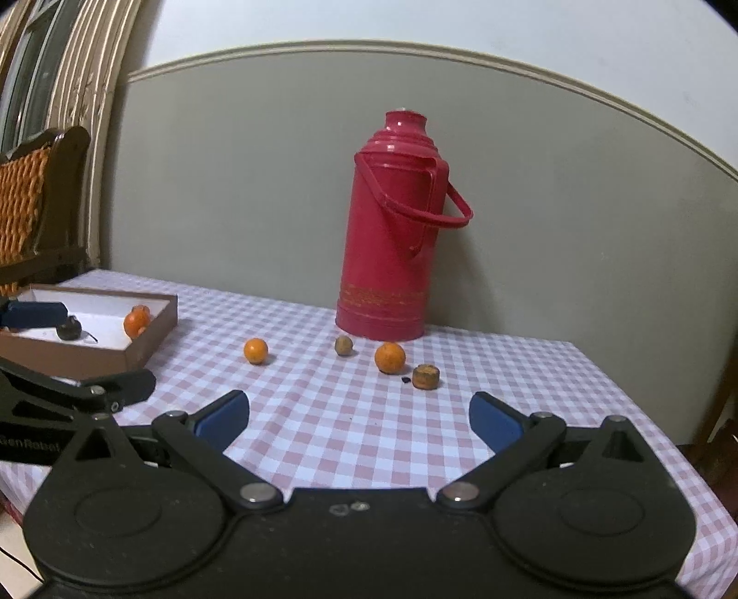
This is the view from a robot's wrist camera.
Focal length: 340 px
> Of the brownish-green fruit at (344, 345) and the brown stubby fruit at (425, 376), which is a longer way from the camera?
The brownish-green fruit.
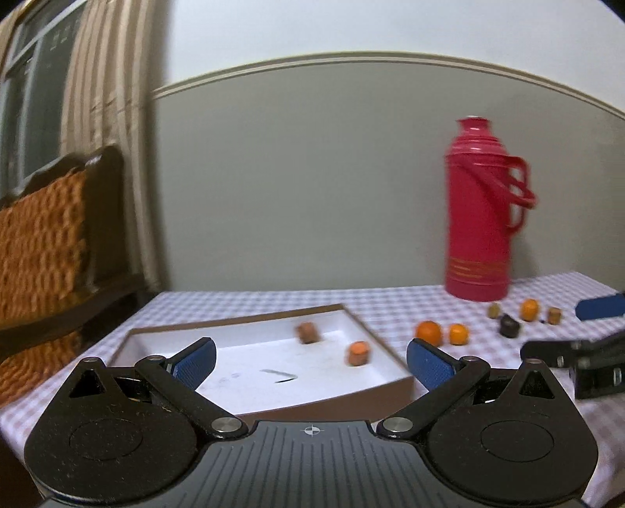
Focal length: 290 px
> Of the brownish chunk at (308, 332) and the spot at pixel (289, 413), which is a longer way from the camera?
The brownish chunk at (308, 332).
